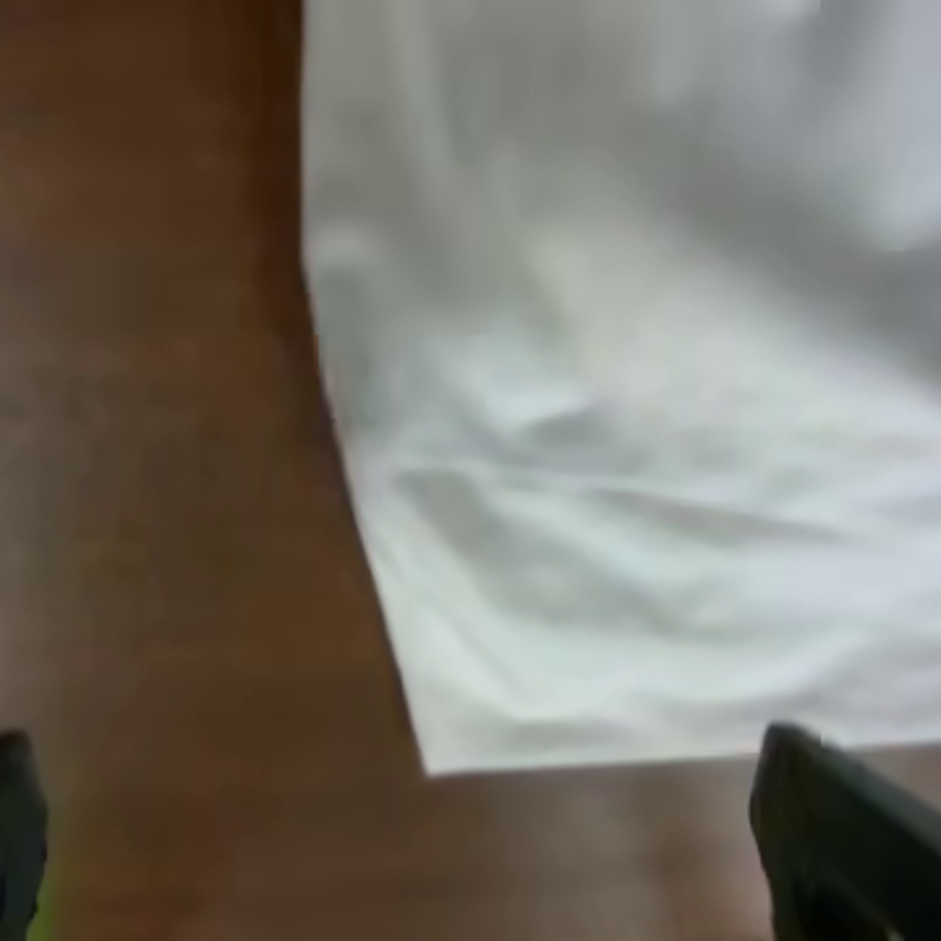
* **the T-shirt @ (743, 393) left or right of hand:** right
* **the T-shirt @ (743, 393) offset from fingertips along pointing direction:** 63 millimeters
